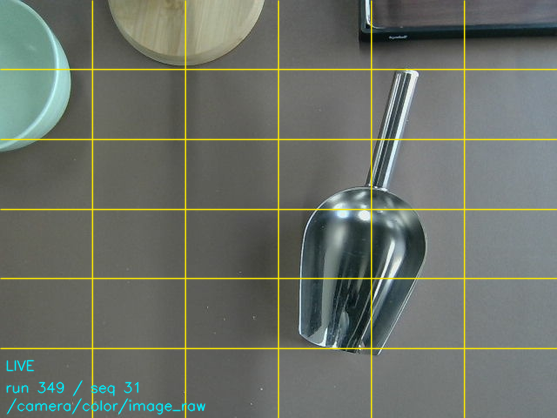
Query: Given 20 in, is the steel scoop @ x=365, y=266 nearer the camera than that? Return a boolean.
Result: True
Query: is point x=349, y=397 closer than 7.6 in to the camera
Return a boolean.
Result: False
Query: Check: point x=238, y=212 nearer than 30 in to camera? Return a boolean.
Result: True
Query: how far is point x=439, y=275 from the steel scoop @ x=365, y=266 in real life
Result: Around 2.7 in.
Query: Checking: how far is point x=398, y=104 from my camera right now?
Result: Around 12.1 in.
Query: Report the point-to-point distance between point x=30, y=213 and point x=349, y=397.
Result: Around 13.4 in.
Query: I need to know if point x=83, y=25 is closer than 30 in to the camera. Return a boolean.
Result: True
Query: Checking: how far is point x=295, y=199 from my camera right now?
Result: Around 14.4 in.
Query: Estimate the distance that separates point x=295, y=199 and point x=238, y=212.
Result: Around 2.1 in.
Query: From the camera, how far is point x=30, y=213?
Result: Around 15.0 in.
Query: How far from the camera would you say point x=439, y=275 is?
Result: Around 13.9 in.
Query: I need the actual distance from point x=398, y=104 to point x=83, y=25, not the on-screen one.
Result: Around 12.0 in.
